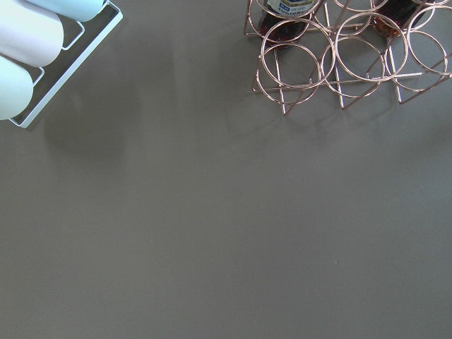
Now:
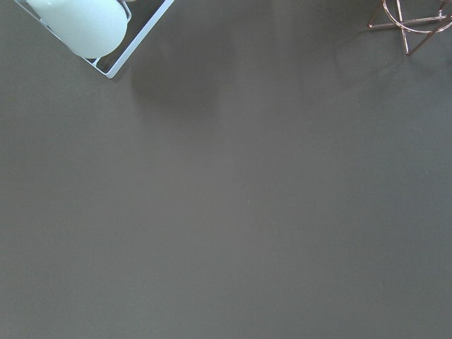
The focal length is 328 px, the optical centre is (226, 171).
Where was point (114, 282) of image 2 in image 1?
[26, 318]
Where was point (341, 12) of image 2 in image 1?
[231, 76]
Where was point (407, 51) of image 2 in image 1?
[284, 112]
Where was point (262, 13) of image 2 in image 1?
[164, 73]
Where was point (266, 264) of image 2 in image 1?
[166, 295]
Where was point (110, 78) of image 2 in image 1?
[24, 127]
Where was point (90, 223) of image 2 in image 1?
[3, 264]
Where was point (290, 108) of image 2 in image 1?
[188, 158]
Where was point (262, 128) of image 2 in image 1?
[164, 175]
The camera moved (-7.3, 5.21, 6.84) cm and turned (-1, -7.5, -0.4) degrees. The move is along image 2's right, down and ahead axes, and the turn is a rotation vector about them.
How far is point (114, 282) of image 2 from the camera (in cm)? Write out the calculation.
Same point in image 1: (26, 318)
Lens distortion: small
Without the rotation = (26, 318) rotated by (1, 7.5, 0.4) degrees = (81, 301)
Parallax in x = 81 - 114 = -33 px
Pixels from centre = 81 - 226 = -145 px
Depth = (focal length * move right - pixels from centre * move ahead) / parallax = (328 * (-7.3) - (-145) * 6.84) / (-33) = (-2394.4 - (-991.8)) / (-33) = -1402.6 / (-33) = 42.5 cm
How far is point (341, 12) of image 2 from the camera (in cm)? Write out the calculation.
Same point in image 1: (231, 76)
Lens distortion: small
Without the rotation = (231, 76) rotated by (1, 7.5, 0.4) degrees = (275, 69)
Parallax in x = 275 - 341 = -66 px
Pixels from centre = 275 - 226 = 49 px
Depth = (focal length * move right - pixels from centre * move ahead) / parallax = (328 * (-7.3) - 49 * 6.84) / (-66) = (-2394.4 - 335.16) / (-66) = -2729.56 / (-66) = 41.4 cm
